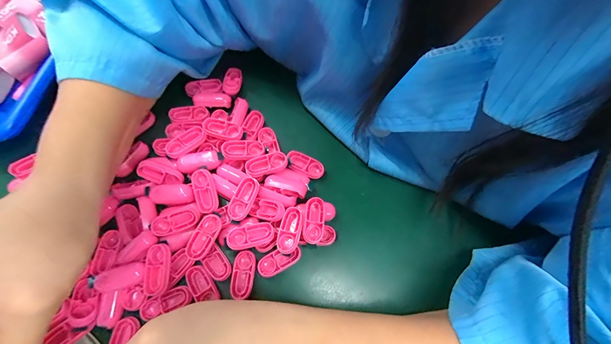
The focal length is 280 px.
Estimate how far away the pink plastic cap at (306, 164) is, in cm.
24.2
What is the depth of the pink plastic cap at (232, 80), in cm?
26.5
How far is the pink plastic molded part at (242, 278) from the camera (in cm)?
20.6
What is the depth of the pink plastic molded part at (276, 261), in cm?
21.3
